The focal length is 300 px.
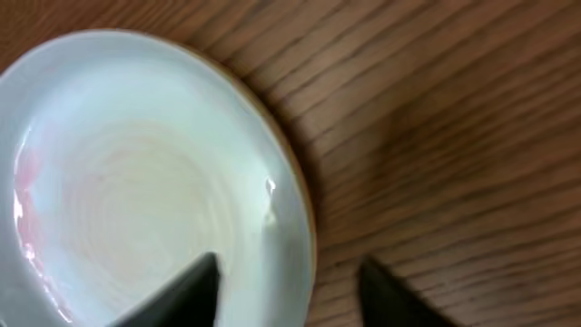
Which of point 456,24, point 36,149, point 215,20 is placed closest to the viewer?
point 456,24

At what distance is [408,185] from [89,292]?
0.191 metres

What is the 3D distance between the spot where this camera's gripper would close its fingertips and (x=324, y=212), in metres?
0.050

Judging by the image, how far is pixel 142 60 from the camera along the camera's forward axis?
0.125m

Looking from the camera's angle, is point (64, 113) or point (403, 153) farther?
point (64, 113)

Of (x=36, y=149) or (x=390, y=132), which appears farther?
(x=36, y=149)

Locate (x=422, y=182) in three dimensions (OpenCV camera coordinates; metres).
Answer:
(0.058, 0.009, 0.127)

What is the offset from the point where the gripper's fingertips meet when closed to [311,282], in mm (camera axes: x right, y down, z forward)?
(11, 19, 36)

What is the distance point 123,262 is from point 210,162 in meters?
0.085

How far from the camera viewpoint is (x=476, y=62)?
4.49 inches

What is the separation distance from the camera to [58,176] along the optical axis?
162mm

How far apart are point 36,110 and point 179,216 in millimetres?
88

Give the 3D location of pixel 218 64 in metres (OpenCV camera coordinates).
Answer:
(-0.033, -0.046, 0.139)

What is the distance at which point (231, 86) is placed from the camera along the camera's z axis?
0.387ft

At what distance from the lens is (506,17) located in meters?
0.109

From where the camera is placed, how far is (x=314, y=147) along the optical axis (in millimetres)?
135

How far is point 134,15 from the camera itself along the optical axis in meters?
0.146

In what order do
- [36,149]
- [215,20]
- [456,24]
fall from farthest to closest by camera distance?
[36,149] → [215,20] → [456,24]

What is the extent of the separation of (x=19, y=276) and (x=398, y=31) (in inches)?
9.40

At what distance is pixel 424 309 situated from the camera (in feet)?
0.198

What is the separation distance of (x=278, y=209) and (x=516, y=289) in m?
0.108

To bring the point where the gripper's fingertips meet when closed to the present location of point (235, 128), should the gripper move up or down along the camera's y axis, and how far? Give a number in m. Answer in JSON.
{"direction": "up", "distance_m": 0.050}

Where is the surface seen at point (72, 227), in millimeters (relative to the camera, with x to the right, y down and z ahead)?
(-125, 38, 169)

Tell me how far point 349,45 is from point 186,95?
74 mm

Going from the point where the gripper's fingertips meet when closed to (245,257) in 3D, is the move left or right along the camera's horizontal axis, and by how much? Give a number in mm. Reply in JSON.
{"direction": "left", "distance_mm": 21}

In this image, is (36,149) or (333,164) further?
(36,149)

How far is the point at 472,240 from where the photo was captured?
126mm
